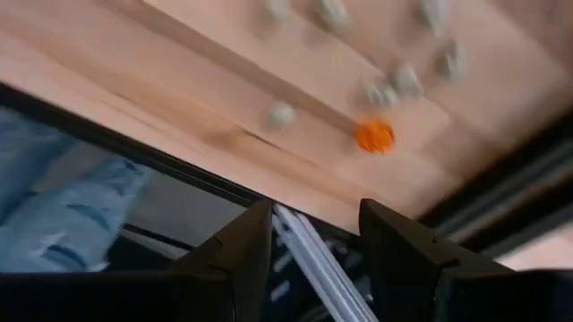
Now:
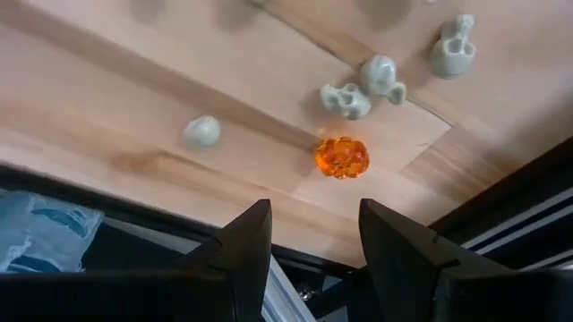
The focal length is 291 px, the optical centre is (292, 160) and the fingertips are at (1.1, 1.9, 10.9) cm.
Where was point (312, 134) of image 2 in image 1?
[356, 120]
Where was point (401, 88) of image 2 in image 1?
[419, 88]
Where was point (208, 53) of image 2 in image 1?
[295, 61]
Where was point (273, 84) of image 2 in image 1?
[333, 83]
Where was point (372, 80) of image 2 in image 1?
[400, 81]
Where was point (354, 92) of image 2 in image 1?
[388, 89]
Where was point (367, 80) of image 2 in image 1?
[396, 82]
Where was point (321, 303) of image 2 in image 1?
[351, 272]
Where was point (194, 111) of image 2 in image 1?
[279, 102]
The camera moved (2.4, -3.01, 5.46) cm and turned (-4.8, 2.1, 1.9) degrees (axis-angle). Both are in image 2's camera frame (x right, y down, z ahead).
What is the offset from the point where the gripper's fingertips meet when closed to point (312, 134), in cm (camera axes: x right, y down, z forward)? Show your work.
Same point in image 1: (356, 120)
Lens distortion: small
Without the rotation = (356, 120) rotated by (4.8, -2.1, -1.9) degrees = (344, 93)
Disparity in y = 93 − 134 = -41 px
Pixels from centre = 93 − 160 = -67 px
Depth = (focal length × move down − pixels from centre × move ahead) / disparity = (291 × (-3.01) − (-67) × 5.46) / (-41) = (-875.91 − (-365.82)) / (-41) = -510.09 / (-41) = 12.4 cm
Right of the camera = (x − centre x) × depth / focal length = (312 − 292) × 12.4 / 291 = 0.9 cm
Down from the camera = (y − centre y) × depth / focal length = (134 − 160) × 12.4 / 291 = -1.1 cm
From the fingertips = (right, down, depth) − fingertips = (0.9, -1.1, 12.4) − (1.1, 1.9, 10.9) = (-0.2, -3.0, 1.5) cm
Would the fingertips close on that exact spot? no
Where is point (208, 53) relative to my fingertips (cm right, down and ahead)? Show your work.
Same point in image 1: (295, 61)
Lens distortion: small
Without the rotation = (295, 61) rotated by (4.8, -2.1, -1.9) degrees = (280, 33)
Disparity in x = 280 − 208 = 72 px
Pixels from centre = 280 − 292 = -12 px
Depth = (focal length × move right − pixels from centre × move ahead) / disparity = (291 × 2.4 − (-12) × 5.46) / 72 = (698.4 − (-65.52)) / 72 = 763.92 / 72 = 10.6 cm
Right of the camera = (x − centre x) × depth / focal length = (208 − 292) × 10.6 / 291 = -3.1 cm
Down from the camera = (y − centre y) × depth / focal length = (53 − 160) × 10.6 / 291 = -3.9 cm
From the fingertips = (right, down, depth) − fingertips = (-3.1, -3.9, 10.6) − (1.1, 1.9, 10.9) = (-4.2, -5.8, -0.3) cm
Would the fingertips close on that exact spot? no
